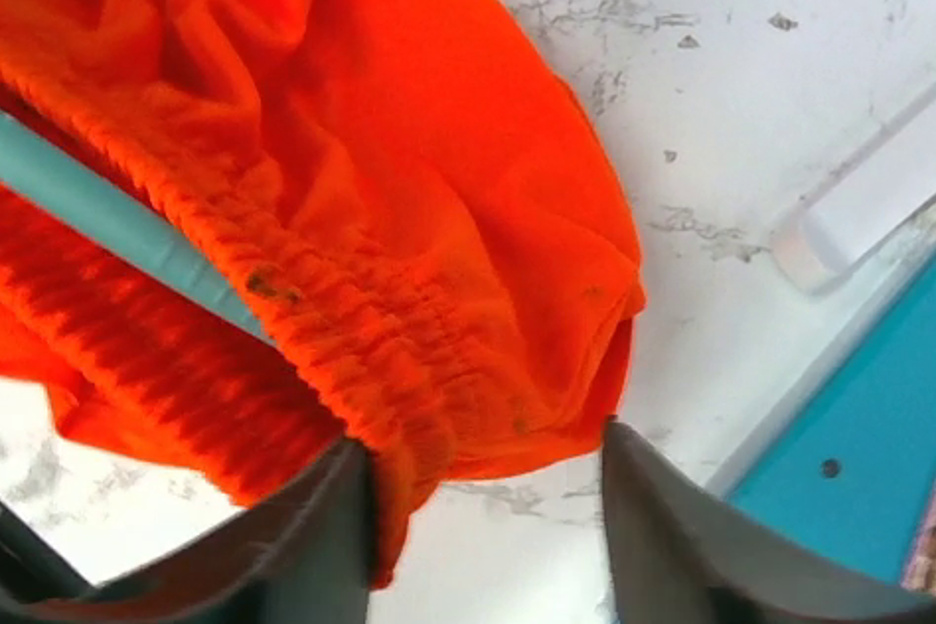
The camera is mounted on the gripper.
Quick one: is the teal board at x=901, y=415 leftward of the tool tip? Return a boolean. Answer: False
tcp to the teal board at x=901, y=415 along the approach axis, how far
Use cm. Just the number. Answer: 9.6
